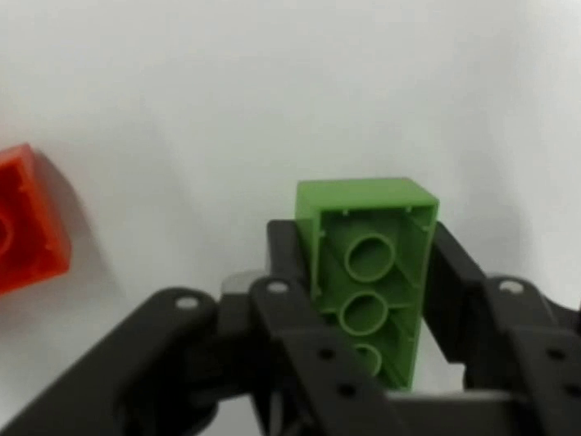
(1) Give me the depth of the green rectangular plastic brick at (375, 287).
Solution: 161 millimeters
(2) Measure how much further back point (506, 174) is relative to point (161, 187).
Solution: 29 millimeters
(3) If you measured straight from the green rectangular plastic brick at (375, 287) to point (248, 15) with a ruler, what would you get?
Solution: 81 millimeters
